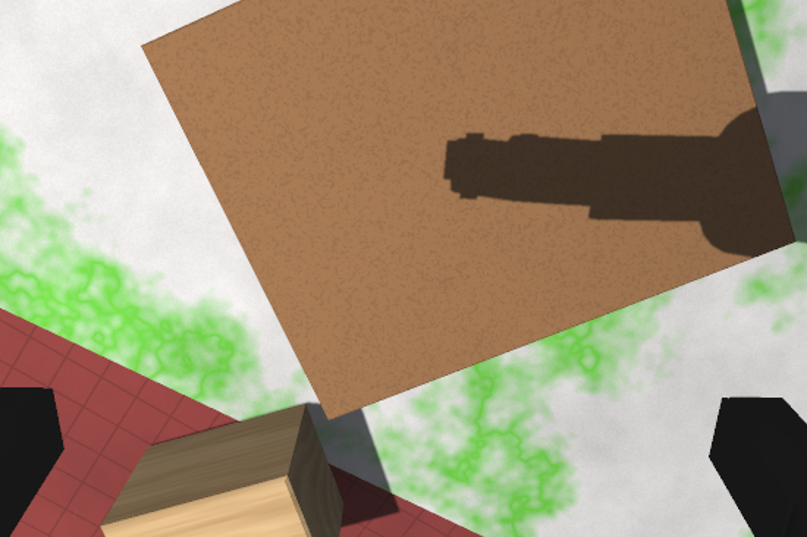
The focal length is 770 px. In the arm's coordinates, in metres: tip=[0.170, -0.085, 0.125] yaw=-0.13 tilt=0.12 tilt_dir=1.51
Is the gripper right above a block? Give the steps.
Block: pixel (231, 515)
Going straight down, the gripper lands at: (396, 196)
Error right in the picture ≈ -0.059 m
Error up in the picture ≈ -0.115 m
Picture right, in the arm's axes = (cos(yaw), sin(yaw)) = (cos(-0.13), sin(-0.13)) = (0.992, -0.130)
Picture up, in the arm's axes = (-sin(yaw), cos(yaw)) = (0.130, 0.992)
Move = error right × picture right + error up × picture up = -0.059 × (0.992, -0.130) + (-0.115) × (0.130, 0.992) = (-0.073, -0.106) m
New position = tip + move = (0.170, -0.085) + (-0.073, -0.106) = (0.097, -0.191) m
Length of the move = √((-0.073)² + (-0.106)²) = 0.129 m
Lined up (within 0.02 m)? 0.129 ≥ 0.02, so no
